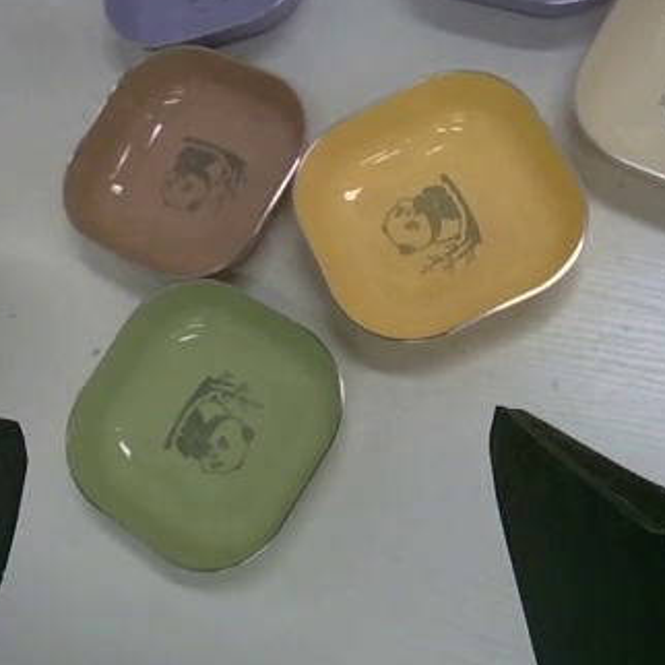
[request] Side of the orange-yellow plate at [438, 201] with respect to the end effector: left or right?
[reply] Right.
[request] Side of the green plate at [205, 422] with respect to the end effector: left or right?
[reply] Left.
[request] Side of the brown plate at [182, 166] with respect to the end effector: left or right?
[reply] Left.
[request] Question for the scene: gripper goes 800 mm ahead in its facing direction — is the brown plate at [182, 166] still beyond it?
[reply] No.
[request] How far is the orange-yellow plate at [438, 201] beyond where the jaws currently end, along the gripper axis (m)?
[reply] 0.277 m.
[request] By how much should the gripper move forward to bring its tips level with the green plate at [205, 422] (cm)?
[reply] 18.0 cm.
